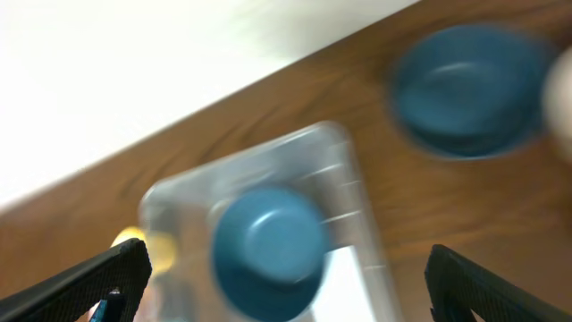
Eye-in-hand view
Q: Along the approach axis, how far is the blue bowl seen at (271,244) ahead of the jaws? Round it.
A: 25 centimeters.
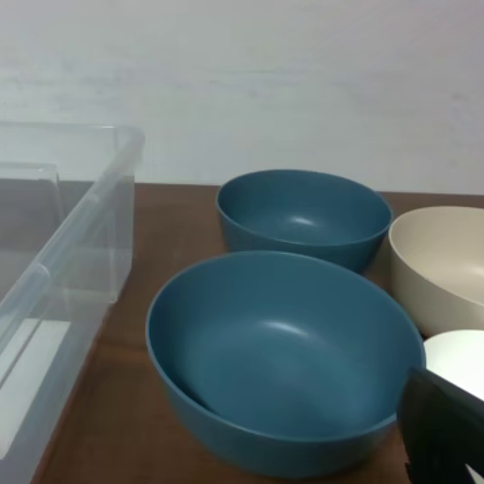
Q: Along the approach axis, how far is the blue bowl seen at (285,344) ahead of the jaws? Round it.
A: 20 centimeters.
